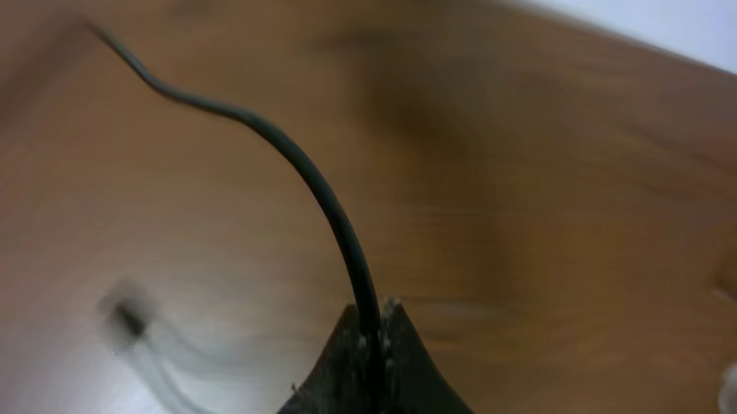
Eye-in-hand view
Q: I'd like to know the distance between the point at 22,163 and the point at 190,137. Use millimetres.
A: Around 116 millimetres.
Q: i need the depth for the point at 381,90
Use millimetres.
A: Around 336 millimetres.
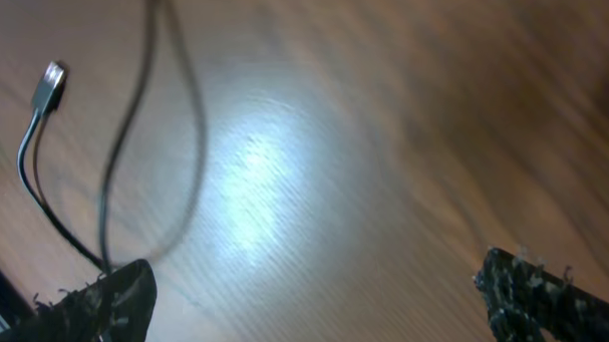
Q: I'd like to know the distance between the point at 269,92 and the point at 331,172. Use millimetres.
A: Around 59 millimetres.
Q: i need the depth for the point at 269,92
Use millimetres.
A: Around 192 millimetres.
